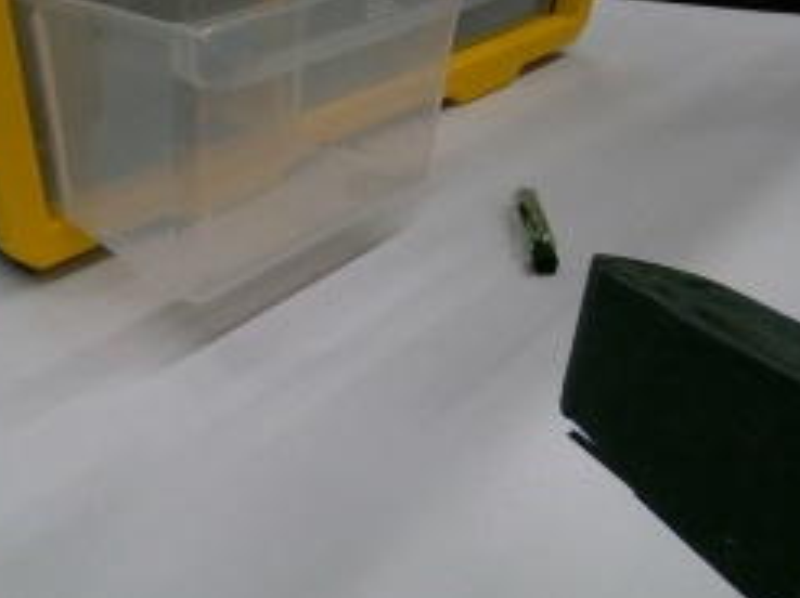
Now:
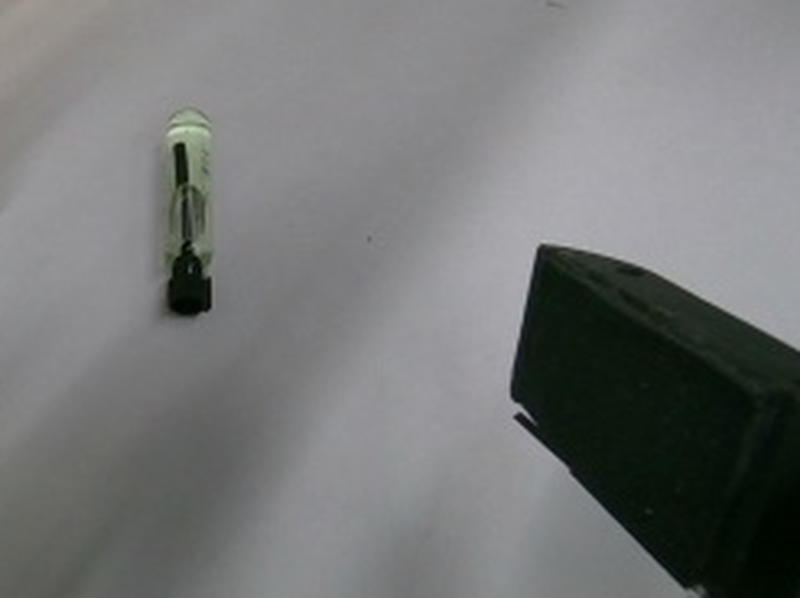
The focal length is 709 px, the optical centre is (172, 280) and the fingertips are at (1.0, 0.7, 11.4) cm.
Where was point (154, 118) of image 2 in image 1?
[497, 199]
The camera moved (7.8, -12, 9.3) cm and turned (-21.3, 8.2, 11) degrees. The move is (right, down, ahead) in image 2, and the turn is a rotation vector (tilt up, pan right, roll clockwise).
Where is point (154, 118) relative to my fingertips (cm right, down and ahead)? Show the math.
Same point in image 1: (497, 199)
Lens distortion: small
With the camera's turn undone = (497, 199) rotated by (21.3, -8.2, -11) degrees = (366, -139)
Shift in y = -139 - 118 = -257 px
Pixels from centre = -139 - 280 = -419 px
Depth = (focal length * move down - pixels from centre * move ahead) / shift = (709 * (-12) - (-419) * 9.3) / (-257) = (-8508 - (-3896.7)) / (-257) = -4611.3 / (-257) = 17.9 cm
Right of the camera = (x - centre x) * depth / focal length = (154 - 172) * 17.9 / 709 = -0.5 cm
Down from the camera = (y - centre y) * depth / focal length = (118 - 280) * 17.9 / 709 = -4.1 cm
Offset = (right, down, depth) - fingertips = (-0.5, -4.1, 17.9) - (1.0, 0.7, 11.4) = (-1.5, -4.8, 6.5) cm
If I closed now, would that point be between the fingertips? no
